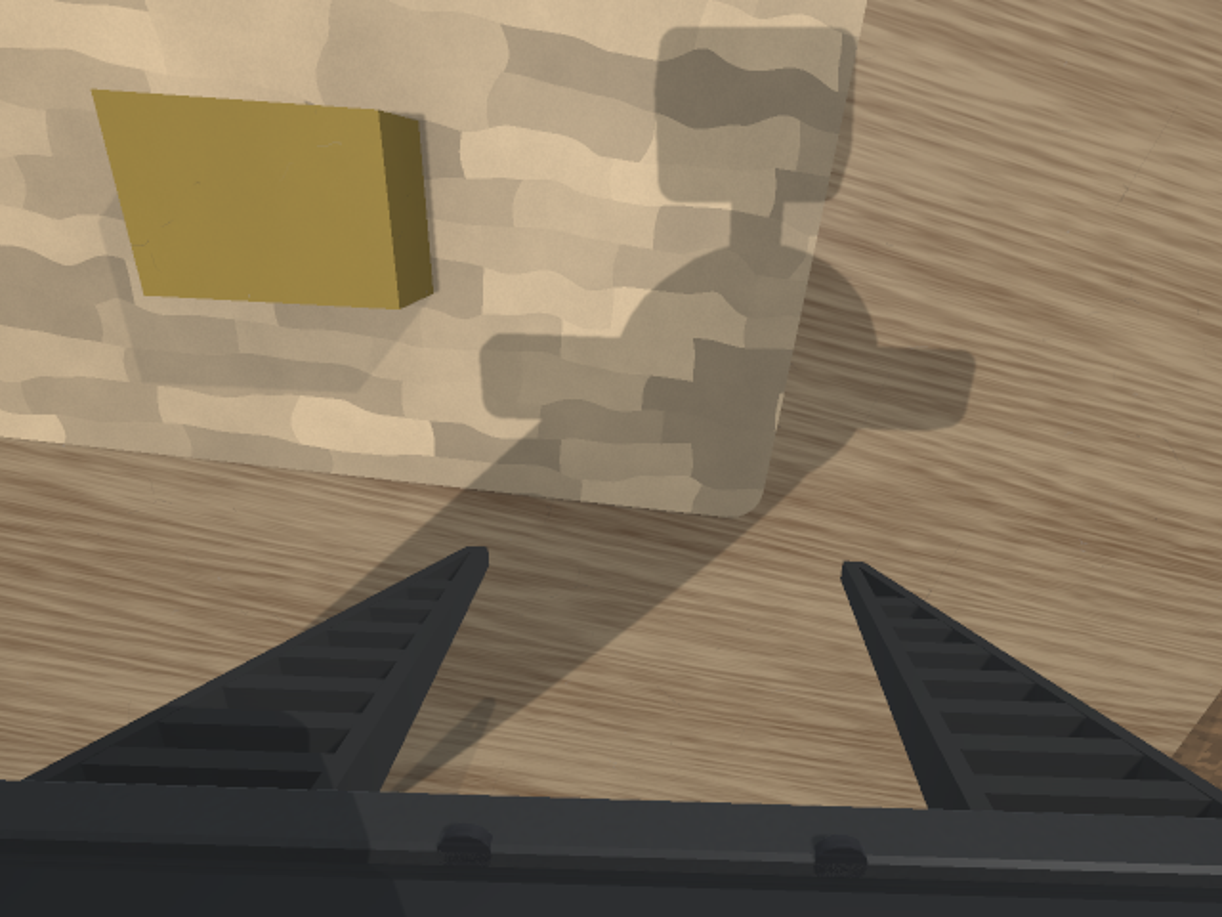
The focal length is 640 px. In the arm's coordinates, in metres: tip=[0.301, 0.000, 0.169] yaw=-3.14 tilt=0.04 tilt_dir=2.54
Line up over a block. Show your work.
Block: at (270, 199)
Going straight down, the gripper lands at: (662, 397)
Offset right in the image ≈ -0.105 m
Offset up in the image ≈ 0.058 m
Image right, in the arm's axes = (cos(yaw), sin(yaw)) = (cos(-3.14), sin(-3.14)) = (-1.000, -0.002)
Image up, in the arm's axes = (-sin(yaw), cos(yaw)) = (0.002, -1.000)
Move = offset right × image right + offset up × image up = -0.105 × (-1.000, -0.002) + 0.058 × (0.002, -1.000) = (0.105, -0.058) m
New position = tip + move = (0.301, 0.000) + (0.105, -0.058) = (0.406, -0.058) m
Length of the move = √(0.105² + (-0.058)²) = 0.120 m
Already lined up (within 0.02 m)? 0.120 ≥ 0.02, so no
